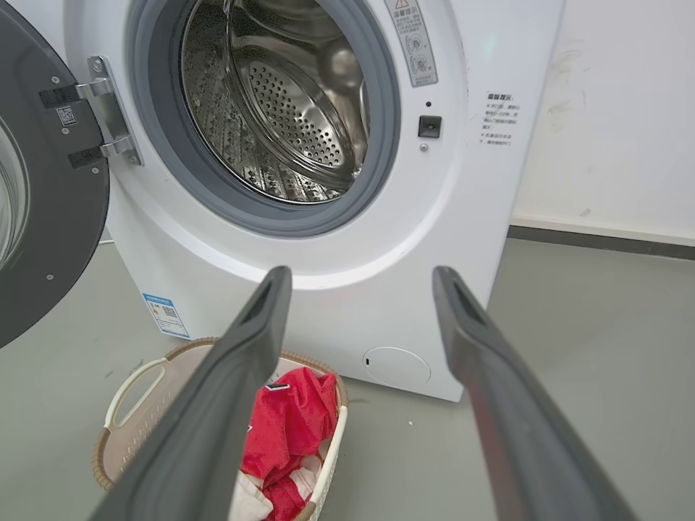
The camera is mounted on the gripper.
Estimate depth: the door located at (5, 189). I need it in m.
0.39
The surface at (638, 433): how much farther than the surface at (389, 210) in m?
0.13
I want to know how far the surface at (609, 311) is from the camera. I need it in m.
0.78
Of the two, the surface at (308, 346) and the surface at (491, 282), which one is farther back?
surface at (308, 346)
